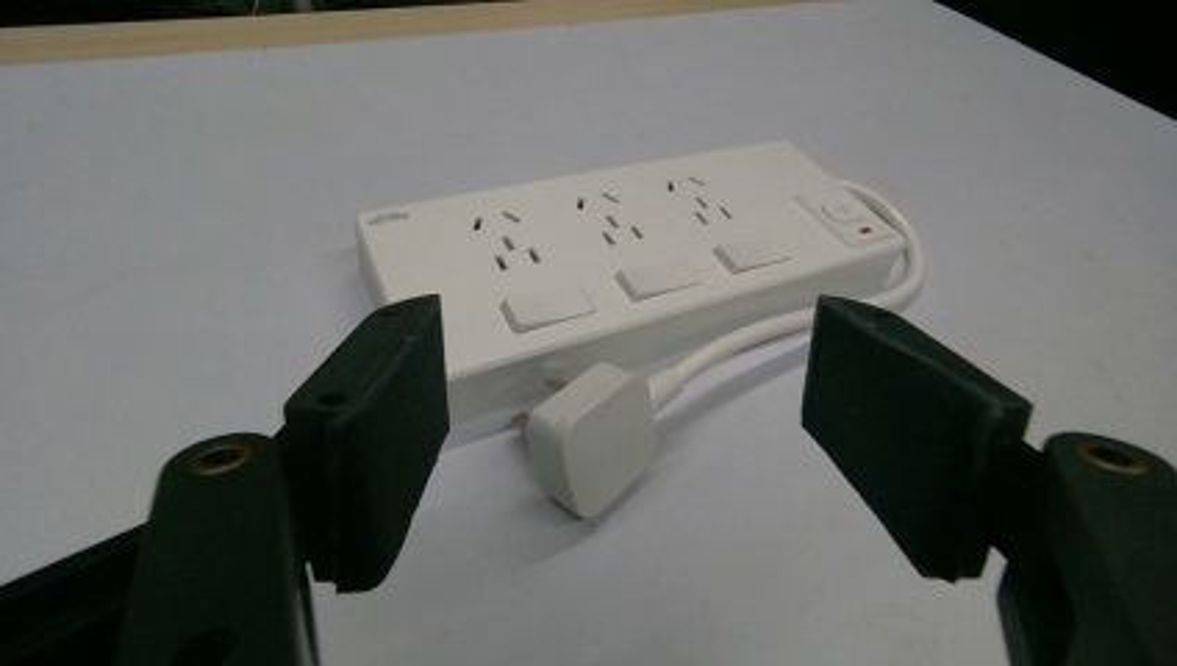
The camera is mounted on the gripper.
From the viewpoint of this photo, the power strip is 22 centimeters away.
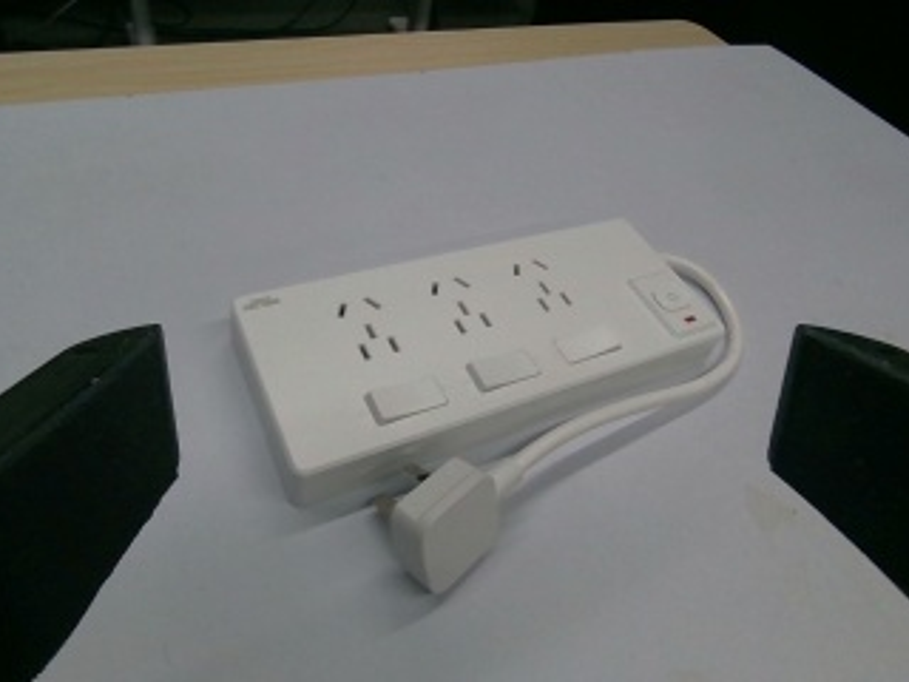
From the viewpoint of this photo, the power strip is 25 centimeters away.
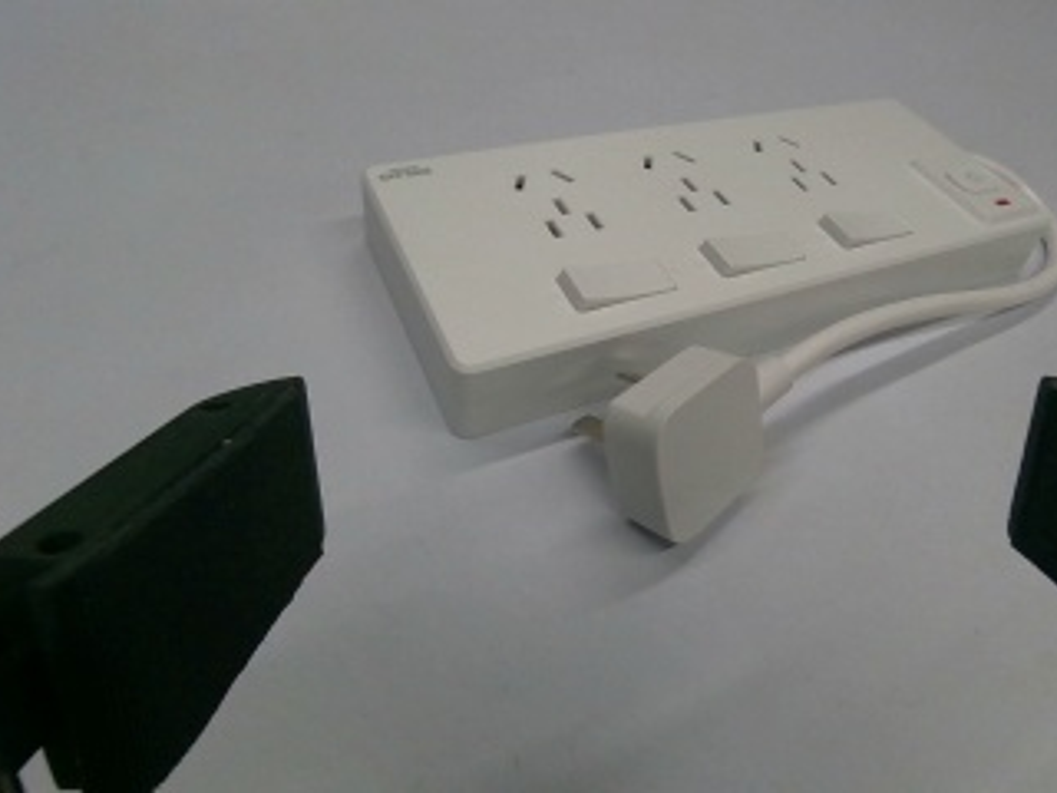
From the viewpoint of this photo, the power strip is 20 centimeters away.
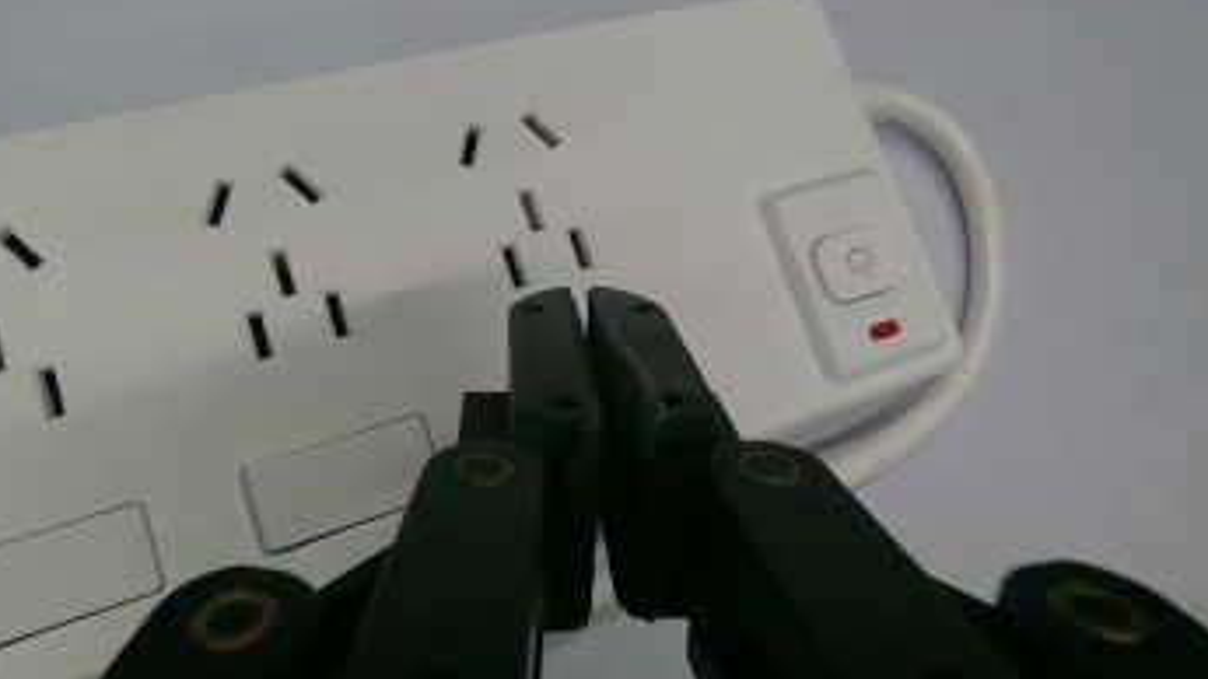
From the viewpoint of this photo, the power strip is 12 centimeters away.
